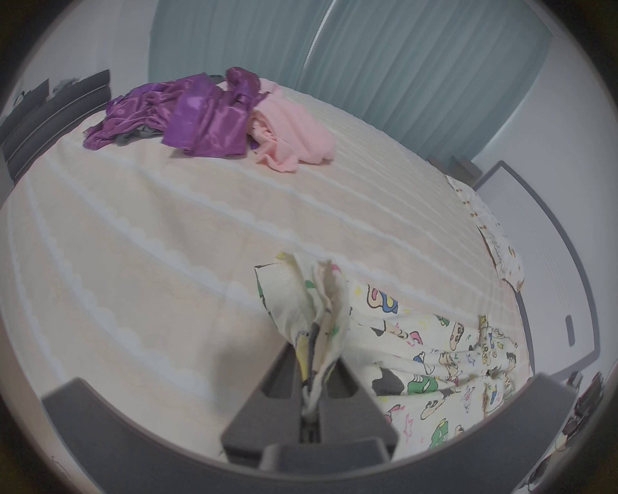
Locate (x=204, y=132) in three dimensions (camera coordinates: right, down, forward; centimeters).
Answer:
(-15.5, -17.2, 19.5)

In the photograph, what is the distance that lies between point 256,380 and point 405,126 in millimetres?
1666

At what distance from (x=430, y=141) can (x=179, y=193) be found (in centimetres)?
176.8

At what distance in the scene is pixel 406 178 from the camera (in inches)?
18.41

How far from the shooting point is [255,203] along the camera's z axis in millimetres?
189

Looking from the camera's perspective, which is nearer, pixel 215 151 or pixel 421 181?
pixel 215 151

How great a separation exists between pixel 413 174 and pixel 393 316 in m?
0.63

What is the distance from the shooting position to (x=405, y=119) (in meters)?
1.01

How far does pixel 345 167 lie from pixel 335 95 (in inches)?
46.98

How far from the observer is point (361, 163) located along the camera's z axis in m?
0.38

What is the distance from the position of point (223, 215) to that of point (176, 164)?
122 millimetres

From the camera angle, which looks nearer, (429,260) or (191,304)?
(191,304)

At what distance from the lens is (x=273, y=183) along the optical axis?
0.22m

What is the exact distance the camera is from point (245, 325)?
0.390 feet

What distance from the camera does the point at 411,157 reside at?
2.585 ft

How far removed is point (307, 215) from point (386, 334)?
0.514 ft

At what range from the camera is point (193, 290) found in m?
0.12

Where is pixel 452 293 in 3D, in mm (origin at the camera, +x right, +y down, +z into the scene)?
(264, 85, 238)

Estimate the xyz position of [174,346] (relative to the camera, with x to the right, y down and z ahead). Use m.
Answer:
(-0.097, 0.072, 0.090)

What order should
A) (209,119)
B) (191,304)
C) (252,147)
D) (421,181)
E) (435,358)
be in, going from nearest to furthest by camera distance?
1. (191,304)
2. (435,358)
3. (209,119)
4. (252,147)
5. (421,181)

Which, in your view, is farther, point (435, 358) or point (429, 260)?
point (429, 260)

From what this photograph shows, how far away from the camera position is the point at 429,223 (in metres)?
0.34

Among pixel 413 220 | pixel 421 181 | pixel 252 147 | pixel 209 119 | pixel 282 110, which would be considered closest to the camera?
pixel 209 119
